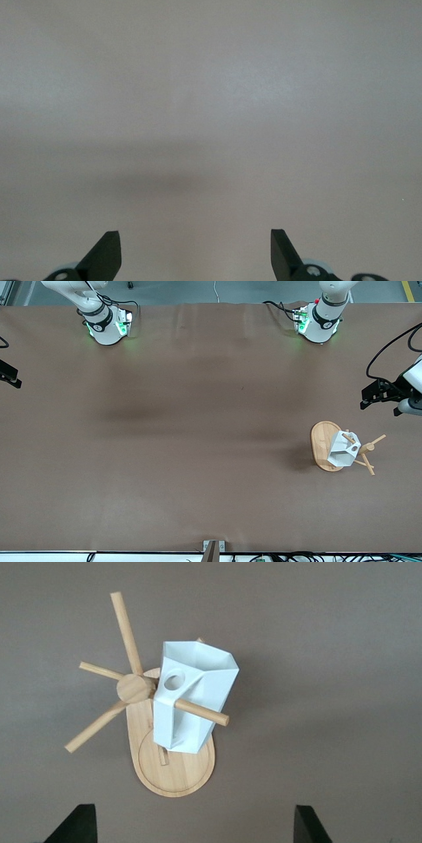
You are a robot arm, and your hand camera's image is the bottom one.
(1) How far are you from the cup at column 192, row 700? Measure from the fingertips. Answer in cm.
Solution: 16.9
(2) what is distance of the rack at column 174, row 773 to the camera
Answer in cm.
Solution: 56.8
